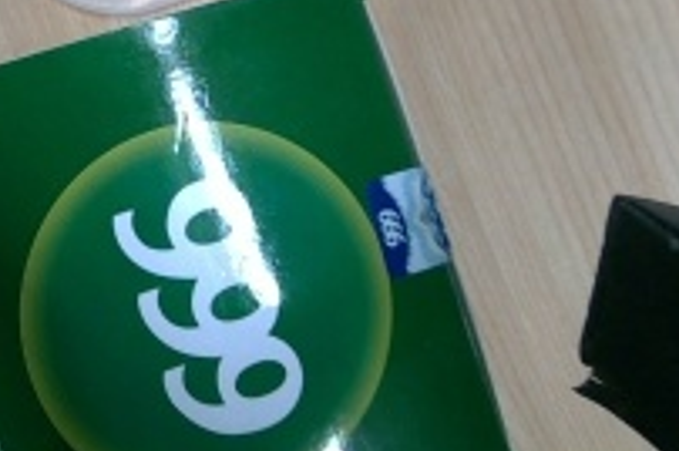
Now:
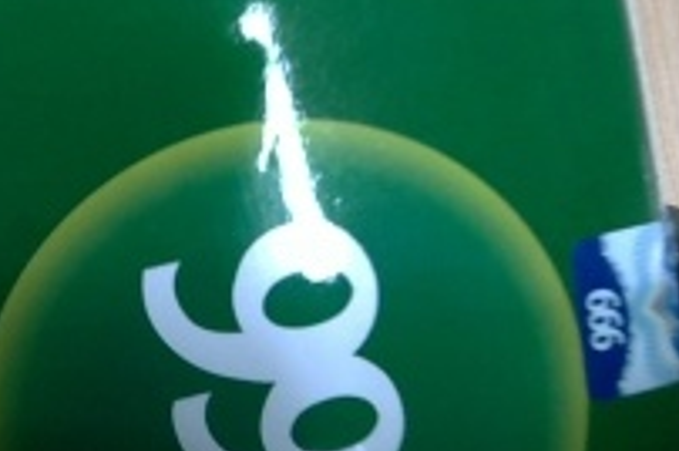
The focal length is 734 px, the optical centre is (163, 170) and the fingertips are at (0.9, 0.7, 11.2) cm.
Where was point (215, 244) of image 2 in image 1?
[153, 197]
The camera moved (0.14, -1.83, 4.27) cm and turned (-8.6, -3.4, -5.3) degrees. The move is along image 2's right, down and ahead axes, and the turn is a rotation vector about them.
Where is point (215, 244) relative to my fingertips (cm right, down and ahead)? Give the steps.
Same point in image 1: (153, 197)
Lens distortion: small
Without the rotation = (153, 197) rotated by (8.6, 3.4, 5.3) degrees = (199, 88)
Shift in y = 88 - 244 = -156 px
Pixels from centre = 88 - 170 = -82 px
Depth = (focal length × move down - pixels from centre × move ahead) / shift = (734 × (-1.83) - (-82) × 4.27) / (-156) = (-1343.22 - (-350.14)) / (-156) = -993.08 / (-156) = 6.4 cm
Right of the camera = (x - centre x) × depth / focal length = (215 - 163) × 6.4 / 734 = 0.5 cm
Down from the camera = (y - centre y) × depth / focal length = (244 - 170) × 6.4 / 734 = 0.6 cm
Offset = (right, down, depth) - fingertips = (0.5, 0.6, 6.4) - (0.9, 0.7, 11.2) = (-0.4, -0.1, -4.8) cm
Between the fingers? maybe
